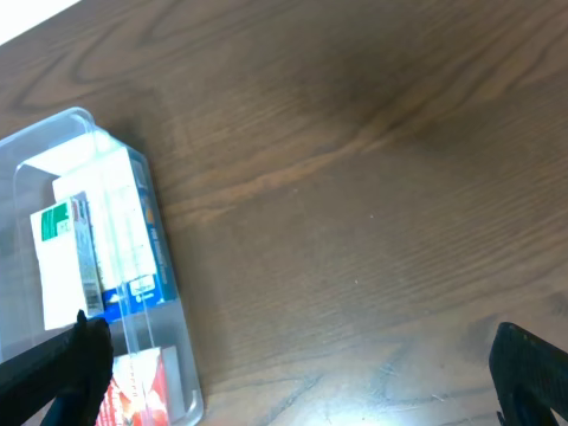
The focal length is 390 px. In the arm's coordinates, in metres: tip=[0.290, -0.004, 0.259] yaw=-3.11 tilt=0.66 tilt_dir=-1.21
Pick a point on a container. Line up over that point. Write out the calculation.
Container: at (34, 155)
Where the gripper would land: (373, 305)
Gap right in the image ≈ -0.328 m
Gap up in the image ≈ 0.142 m
Image right, in the arm's axes = (cos(yaw), sin(yaw)) = (cos(-3.11), sin(-3.11)) = (-1.000, -0.032)
Image up, in the arm's axes = (-sin(yaw), cos(yaw)) = (0.032, -1.000)
Move = gap right × image right + gap up × image up = -0.328 × (-1.000, -0.032) + 0.142 × (0.032, -1.000) = (0.333, -0.132) m
Target = tip + move = (0.290, -0.004) + (0.333, -0.132) = (0.623, -0.136) m
Distance to move = √(0.333² + (-0.132)²) = 0.358 m
Lined up to begin with (within 0.02 m)? 0.358 ≥ 0.02, so no
